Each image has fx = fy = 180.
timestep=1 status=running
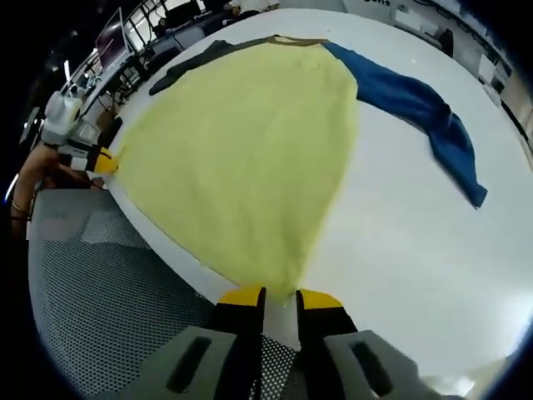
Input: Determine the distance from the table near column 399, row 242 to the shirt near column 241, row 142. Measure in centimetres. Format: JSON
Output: {"value_cm": 17.5}
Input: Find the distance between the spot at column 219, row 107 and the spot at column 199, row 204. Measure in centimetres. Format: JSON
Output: {"value_cm": 13.2}
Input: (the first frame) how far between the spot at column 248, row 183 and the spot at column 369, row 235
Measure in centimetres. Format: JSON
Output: {"value_cm": 11.0}
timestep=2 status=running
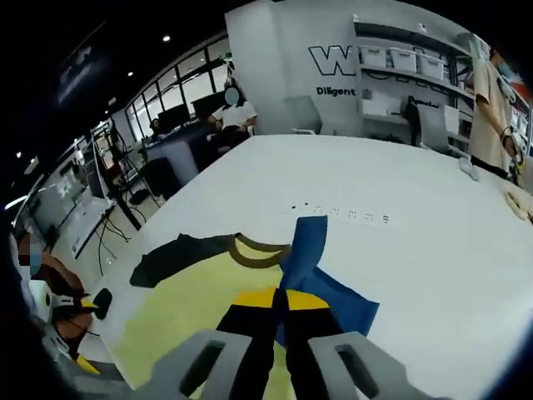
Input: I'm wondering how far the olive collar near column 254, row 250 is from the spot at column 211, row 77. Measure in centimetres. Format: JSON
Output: {"value_cm": 378.3}
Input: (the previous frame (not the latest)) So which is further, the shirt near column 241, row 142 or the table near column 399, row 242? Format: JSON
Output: {"value": "shirt"}
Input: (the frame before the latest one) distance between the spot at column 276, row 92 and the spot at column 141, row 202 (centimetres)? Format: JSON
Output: {"value_cm": 21.7}
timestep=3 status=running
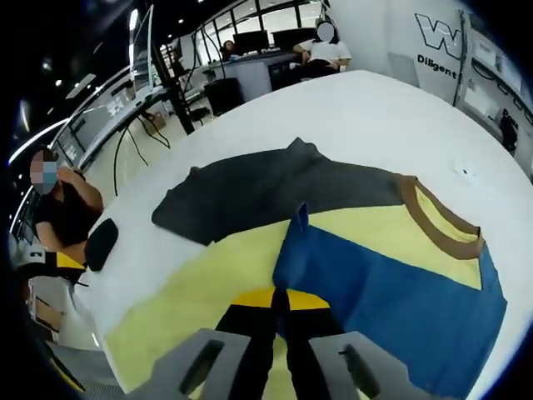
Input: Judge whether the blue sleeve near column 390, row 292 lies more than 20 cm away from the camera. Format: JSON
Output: {"value": false}
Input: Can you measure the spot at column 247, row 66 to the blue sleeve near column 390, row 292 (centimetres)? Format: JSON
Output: {"value_cm": 213.1}
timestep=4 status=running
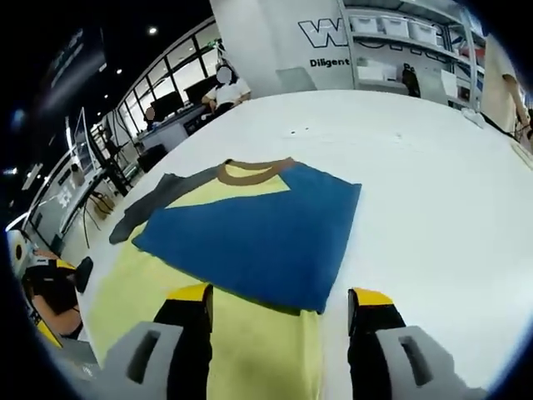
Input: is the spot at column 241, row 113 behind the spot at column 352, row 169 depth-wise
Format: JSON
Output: {"value": true}
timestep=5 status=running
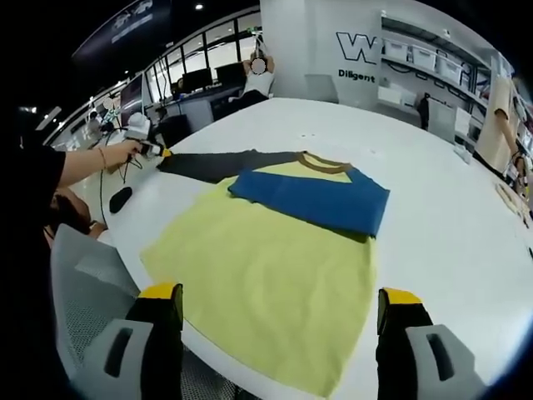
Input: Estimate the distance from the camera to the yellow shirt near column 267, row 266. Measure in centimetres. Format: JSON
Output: {"value_cm": 23.6}
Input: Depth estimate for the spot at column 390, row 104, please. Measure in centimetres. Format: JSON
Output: {"value_cm": 136.0}
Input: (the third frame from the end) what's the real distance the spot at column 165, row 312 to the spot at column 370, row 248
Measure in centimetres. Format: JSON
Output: {"value_cm": 19.6}
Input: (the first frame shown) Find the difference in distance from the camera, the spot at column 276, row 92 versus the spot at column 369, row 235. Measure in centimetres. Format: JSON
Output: {"value_cm": 5.8}
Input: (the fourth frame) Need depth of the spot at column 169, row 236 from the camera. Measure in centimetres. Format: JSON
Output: {"value_cm": 20.7}
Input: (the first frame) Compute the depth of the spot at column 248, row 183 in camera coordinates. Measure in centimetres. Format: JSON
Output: {"value_cm": 15.2}
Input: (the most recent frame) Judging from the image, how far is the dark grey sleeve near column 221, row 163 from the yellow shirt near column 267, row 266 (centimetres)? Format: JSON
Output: {"value_cm": 31.4}
